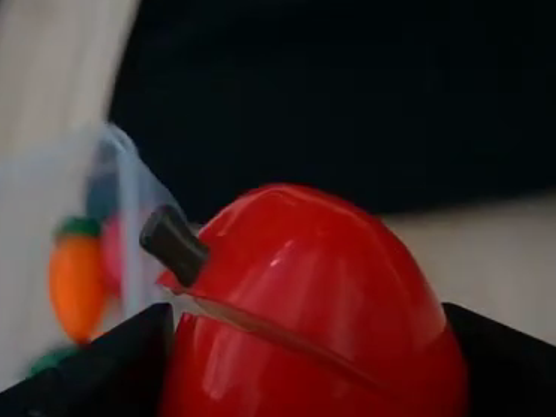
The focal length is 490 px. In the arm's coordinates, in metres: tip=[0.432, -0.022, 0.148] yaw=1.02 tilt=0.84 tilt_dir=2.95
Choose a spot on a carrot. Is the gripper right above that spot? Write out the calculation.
Carrot: at (76, 292)
Spot straight below the gripper: (306, 331)
Error right in the image ≈ -0.158 m
Error up in the image ≈ 0.059 m
Image right, in the arm's axes = (cos(yaw), sin(yaw)) = (cos(1.02), sin(1.02)) = (0.523, 0.852)
Image up, in the arm's axes = (-sin(yaw), cos(yaw)) = (-0.852, 0.523)
Move = error right * image right + error up * image up = -0.158 * (0.523, 0.852) + 0.059 * (-0.852, 0.523) = (-0.133, -0.104) m
Target = tip + move = (0.432, -0.022) + (-0.133, -0.104) = (0.299, -0.126) m
Length of the move = sqrt((-0.133)^2 + (-0.104)^2) = 0.169 m
Lined up (within 0.02 m)? 0.169 >= 0.02, so no
